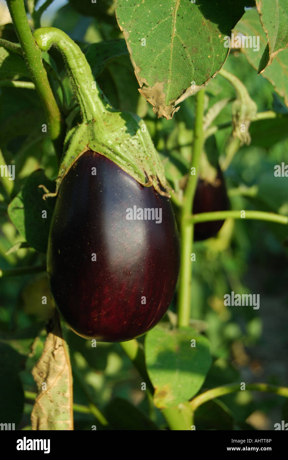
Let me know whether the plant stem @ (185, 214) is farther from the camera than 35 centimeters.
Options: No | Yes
Yes
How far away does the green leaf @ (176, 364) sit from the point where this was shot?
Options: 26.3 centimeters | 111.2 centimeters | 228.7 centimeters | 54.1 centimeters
54.1 centimeters
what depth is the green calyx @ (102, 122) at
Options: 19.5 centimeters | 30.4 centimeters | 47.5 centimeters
47.5 centimeters
